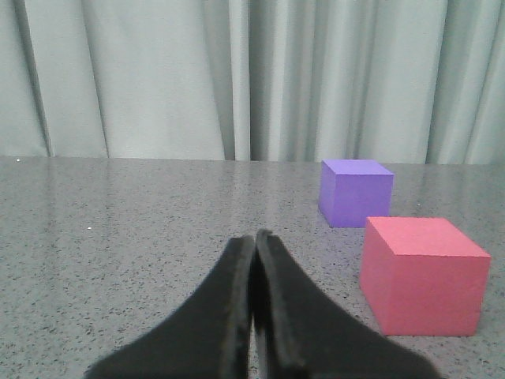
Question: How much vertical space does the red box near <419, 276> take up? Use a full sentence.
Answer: As it sits, the red box near <419, 276> is 6 centimetres tall.

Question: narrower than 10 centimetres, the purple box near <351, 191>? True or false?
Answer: True.

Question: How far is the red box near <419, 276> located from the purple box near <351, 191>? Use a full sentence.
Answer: The straight-line distance between the red box near <419, 276> and the purple box near <351, 191> is 17 centimetres.

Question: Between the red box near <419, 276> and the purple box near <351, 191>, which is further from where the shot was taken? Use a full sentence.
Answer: Looking at the purple box near <351, 191> and the red box near <419, 276>, the one further back is the purple box.

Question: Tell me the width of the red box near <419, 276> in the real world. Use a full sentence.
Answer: The red box near <419, 276> is roughly 9 centimetres across.

